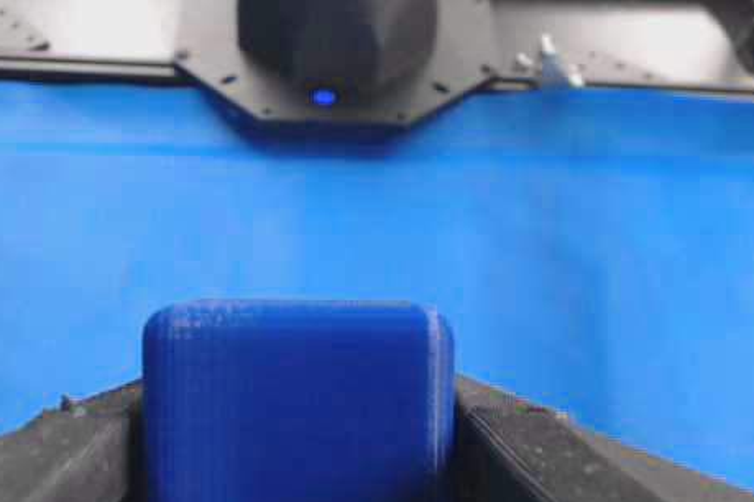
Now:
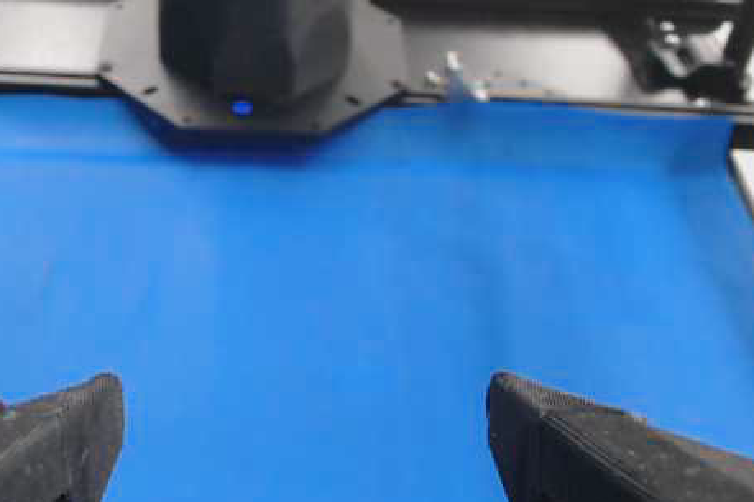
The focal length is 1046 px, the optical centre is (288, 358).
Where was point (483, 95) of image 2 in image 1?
[579, 81]
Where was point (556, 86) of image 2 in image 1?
[655, 68]
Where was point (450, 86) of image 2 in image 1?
[544, 71]
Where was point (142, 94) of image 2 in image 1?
[220, 83]
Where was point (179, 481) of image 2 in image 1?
hidden
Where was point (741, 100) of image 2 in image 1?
out of view
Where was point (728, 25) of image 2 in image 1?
out of view
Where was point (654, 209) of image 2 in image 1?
out of view
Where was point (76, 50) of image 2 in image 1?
[151, 36]
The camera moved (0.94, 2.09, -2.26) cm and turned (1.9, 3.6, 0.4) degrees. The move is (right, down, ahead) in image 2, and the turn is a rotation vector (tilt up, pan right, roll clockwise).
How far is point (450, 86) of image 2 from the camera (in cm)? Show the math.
Same point in image 1: (544, 71)
Lens distortion: small
Without the rotation = (544, 71) rotated by (-1.9, -3.6, -0.4) degrees = (472, 110)
Shift in y = 110 - 86 = 24 px
Pixels from centre = 110 - 358 = -248 px
Depth = (focal length * move down - pixels from centre * move ahead) / shift = (1046 * 2.09 - (-248) * (-2.26)) / 24 = (2186.14 - 560.48) / 24 = 1625.66 / 24 = 67.7 cm
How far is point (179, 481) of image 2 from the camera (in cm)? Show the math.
Same point in image 1: hidden, so can't triangulate
Estimated depth: about 48.1 cm
